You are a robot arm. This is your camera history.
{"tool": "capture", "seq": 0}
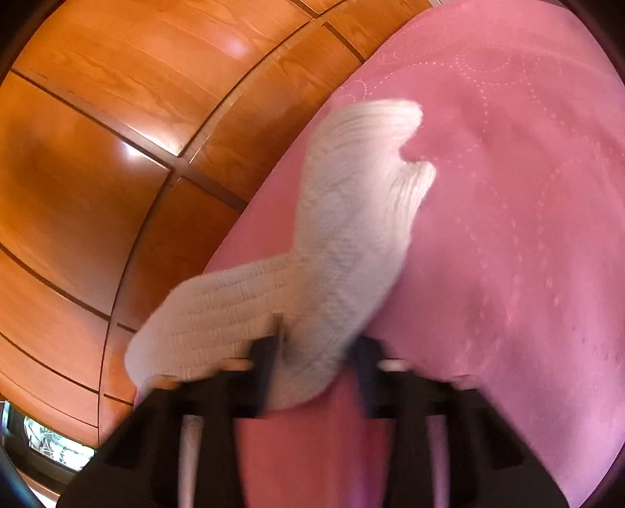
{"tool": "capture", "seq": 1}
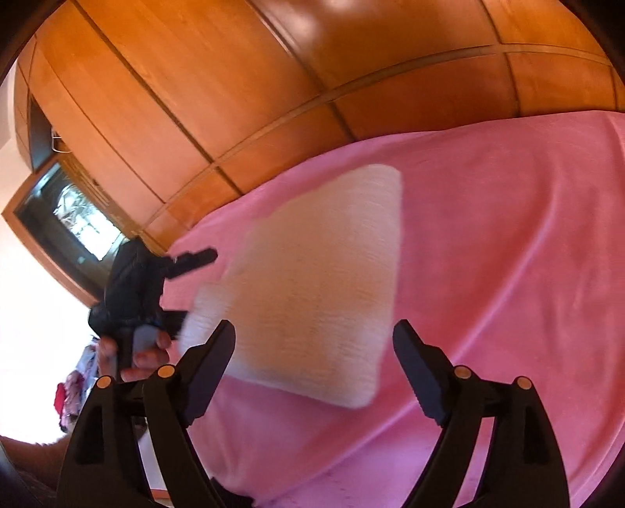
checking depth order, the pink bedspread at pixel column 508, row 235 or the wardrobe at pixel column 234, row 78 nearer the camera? The pink bedspread
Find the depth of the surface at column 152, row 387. 60 mm
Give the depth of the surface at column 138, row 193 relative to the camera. 721 mm
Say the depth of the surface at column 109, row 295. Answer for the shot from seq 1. 180 mm
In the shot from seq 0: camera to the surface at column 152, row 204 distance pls 316 mm
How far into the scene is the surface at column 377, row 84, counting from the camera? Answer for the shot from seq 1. 394 mm
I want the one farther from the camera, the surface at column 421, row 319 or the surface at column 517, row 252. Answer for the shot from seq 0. The surface at column 421, row 319
